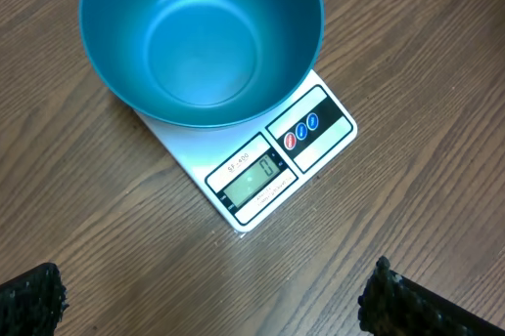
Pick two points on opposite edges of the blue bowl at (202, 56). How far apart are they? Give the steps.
Actual size ≈ 15.0 cm
Edge pixels: (90, 60), (315, 60)
Size in the image = 315 − 90 = 225 px
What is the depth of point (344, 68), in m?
0.323
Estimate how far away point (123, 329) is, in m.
0.277
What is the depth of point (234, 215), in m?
0.280
